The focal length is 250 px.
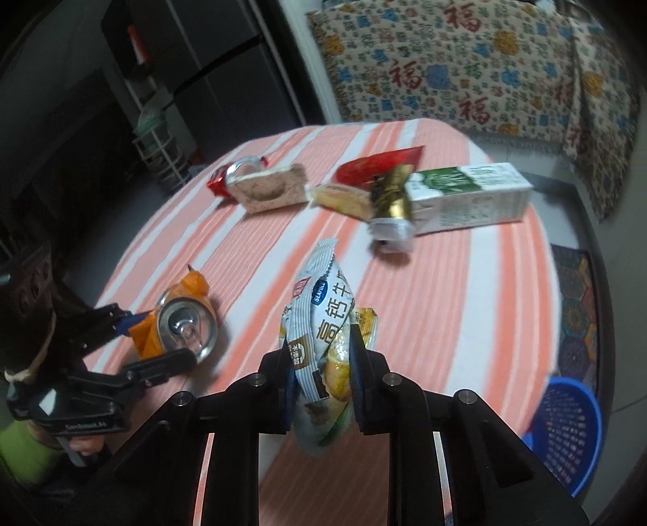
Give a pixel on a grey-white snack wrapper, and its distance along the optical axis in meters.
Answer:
(324, 324), 0.103 meters

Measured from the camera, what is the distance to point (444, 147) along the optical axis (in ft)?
0.946

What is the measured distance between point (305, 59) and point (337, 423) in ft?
3.465

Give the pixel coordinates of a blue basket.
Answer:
[566, 425]

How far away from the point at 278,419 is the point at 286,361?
27 millimetres

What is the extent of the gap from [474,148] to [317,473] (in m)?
0.400

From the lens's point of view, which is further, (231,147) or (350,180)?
(231,147)

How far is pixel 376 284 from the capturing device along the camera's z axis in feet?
0.645

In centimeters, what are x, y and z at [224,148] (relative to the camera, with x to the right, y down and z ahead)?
(-60.8, -75.0, 136.2)

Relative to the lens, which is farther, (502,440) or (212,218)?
(212,218)

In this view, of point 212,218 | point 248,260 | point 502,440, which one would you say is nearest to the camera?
point 502,440

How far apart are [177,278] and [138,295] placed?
0.300ft

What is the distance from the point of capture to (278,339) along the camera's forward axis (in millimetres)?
192

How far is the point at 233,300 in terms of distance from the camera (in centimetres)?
23.2

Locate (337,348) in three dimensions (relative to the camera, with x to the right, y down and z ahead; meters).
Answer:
(0.007, 0.034, 0.100)

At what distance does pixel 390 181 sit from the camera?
203 millimetres

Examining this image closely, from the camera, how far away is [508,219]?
17.8cm

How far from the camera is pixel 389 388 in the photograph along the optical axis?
7.1cm

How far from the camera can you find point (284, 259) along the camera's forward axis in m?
0.247
